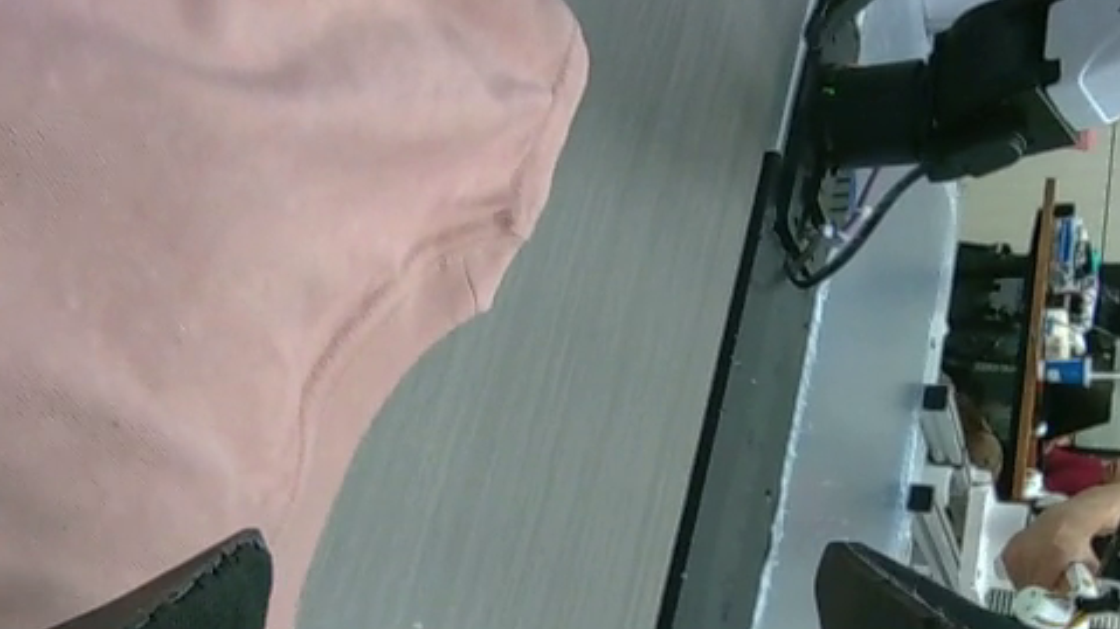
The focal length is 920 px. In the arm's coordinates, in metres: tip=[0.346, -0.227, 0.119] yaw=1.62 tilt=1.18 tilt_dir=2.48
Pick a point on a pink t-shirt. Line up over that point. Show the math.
Pink t-shirt: at (185, 148)
Spot straight below the gripper: (226, 512)
Offset right in the image ~ -0.017 m
Offset up in the image ~ 0.070 m
Image right, in the arm's axes = (cos(yaw), sin(yaw)) = (cos(1.62), sin(1.62)) = (-0.049, 0.999)
Image up, in the arm's axes = (-sin(yaw), cos(yaw)) = (-0.999, -0.049)
Move = offset right * image right + offset up * image up = -0.017 * (-0.049, 0.999) + 0.070 * (-0.999, -0.049) = (-0.069, -0.020) m
New position = tip + move = (0.346, -0.227) + (-0.069, -0.020) = (0.277, -0.247) m
Length of the move = sqrt((-0.069)**2 + (-0.020)**2) = 0.072 m
Lined up before the move (within 0.02 m)? 0.072 >= 0.02, so no
